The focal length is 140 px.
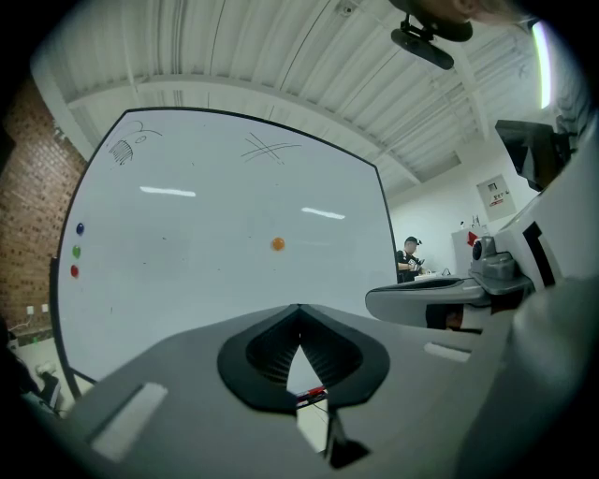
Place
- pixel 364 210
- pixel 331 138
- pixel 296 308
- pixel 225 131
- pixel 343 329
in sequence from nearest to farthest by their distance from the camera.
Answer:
pixel 343 329, pixel 296 308, pixel 225 131, pixel 364 210, pixel 331 138

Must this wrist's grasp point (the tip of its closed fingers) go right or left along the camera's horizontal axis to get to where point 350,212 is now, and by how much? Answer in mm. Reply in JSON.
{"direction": "right", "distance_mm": 185}

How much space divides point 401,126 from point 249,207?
7.515ft

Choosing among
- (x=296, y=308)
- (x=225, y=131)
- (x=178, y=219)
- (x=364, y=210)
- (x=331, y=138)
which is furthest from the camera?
(x=331, y=138)

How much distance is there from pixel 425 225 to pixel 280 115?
10.340 ft

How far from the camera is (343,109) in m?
1.29

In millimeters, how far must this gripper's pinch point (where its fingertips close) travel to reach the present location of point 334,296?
335

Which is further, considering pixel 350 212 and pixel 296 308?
pixel 350 212

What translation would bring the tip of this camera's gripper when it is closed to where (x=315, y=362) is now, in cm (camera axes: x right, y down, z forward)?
(0.4, 3.7, -2.6)

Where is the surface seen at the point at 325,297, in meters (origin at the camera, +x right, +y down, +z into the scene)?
(0.074, 0.173, 0.391)

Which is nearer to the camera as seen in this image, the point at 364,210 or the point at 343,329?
the point at 343,329

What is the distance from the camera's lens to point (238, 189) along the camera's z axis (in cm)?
35.2

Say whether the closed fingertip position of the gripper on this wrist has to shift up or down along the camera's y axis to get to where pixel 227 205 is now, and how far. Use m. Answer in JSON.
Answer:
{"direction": "up", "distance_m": 0.139}

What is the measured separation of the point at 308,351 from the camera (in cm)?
9.3

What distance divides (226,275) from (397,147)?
8.624 feet

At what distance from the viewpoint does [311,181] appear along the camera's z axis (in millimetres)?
466

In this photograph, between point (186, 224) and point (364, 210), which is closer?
point (186, 224)

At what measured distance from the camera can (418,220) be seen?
2415 mm

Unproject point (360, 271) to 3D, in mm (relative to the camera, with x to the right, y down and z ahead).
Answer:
(218, 117, 474)

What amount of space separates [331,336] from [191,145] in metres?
0.53

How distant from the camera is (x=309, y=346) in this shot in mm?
91

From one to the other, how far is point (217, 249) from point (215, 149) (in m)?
0.30

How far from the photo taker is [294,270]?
0.37 metres

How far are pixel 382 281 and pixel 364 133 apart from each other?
205.4 cm

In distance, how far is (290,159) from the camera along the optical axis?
451mm

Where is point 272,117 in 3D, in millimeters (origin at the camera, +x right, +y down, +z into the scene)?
(-318, -1442, 1351)

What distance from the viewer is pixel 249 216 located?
35.0 centimetres
